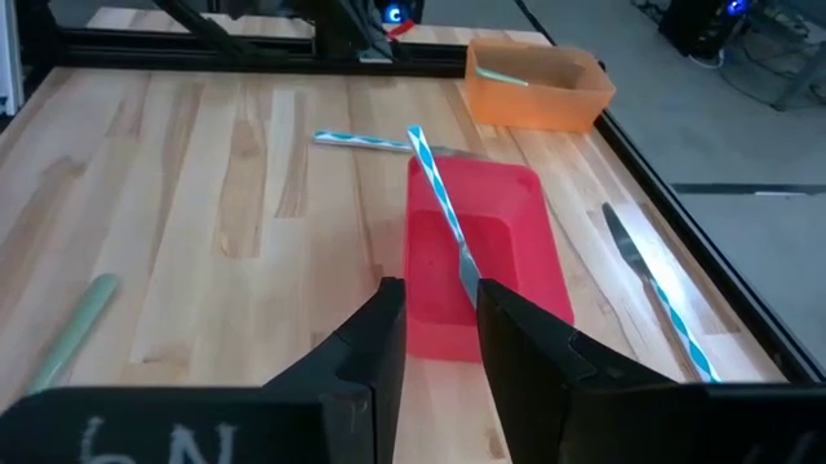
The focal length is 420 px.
If I drag the knife at x=629, y=251 straight away from the green handle at x=96, y=297, which way does it move in the image, right or left? Answer: Right
If you nudge a selection box from the green handle at x=96, y=297 to the light blue utensil at x=466, y=277 on this image using arrow keys, do you press right or left? Answer: Right
From the camera's view, is it untrue that the knife at x=629, y=251 is not to the right of the light blue utensil at x=466, y=277? Answer: Yes
